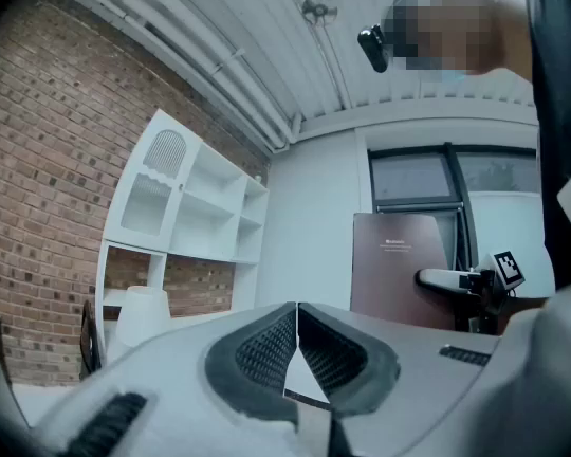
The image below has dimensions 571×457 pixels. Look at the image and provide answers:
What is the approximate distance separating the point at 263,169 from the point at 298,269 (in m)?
1.19

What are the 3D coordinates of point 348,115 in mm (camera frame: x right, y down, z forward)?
(648, -1192, 1396)

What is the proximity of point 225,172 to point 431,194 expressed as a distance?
1986 mm

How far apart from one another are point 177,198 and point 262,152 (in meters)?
1.34

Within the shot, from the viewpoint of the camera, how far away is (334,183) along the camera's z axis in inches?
55.76

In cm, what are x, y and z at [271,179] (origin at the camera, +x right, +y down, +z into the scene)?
(-17.2, -58.1, 183.7)

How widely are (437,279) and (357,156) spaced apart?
149.2 cm

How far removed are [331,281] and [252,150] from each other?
1522 mm

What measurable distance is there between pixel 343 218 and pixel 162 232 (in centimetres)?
124.9

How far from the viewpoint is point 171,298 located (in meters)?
0.92

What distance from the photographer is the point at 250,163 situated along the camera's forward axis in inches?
62.74

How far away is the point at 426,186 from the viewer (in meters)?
1.32

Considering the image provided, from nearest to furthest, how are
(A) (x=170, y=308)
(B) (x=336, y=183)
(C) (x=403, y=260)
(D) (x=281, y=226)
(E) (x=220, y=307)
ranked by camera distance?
1. (C) (x=403, y=260)
2. (A) (x=170, y=308)
3. (E) (x=220, y=307)
4. (B) (x=336, y=183)
5. (D) (x=281, y=226)

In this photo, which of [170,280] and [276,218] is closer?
[170,280]

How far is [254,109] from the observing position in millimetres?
1169

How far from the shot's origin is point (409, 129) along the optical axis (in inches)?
47.69

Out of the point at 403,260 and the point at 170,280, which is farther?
the point at 170,280

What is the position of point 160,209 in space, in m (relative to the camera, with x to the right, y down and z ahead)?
(-0.737, -0.106, 0.812)

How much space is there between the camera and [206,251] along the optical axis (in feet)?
3.62

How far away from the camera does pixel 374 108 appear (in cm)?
127.0

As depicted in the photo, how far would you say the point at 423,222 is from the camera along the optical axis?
0.23m

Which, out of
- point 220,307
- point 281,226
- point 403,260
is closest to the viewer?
point 403,260

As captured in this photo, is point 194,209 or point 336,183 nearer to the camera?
point 194,209
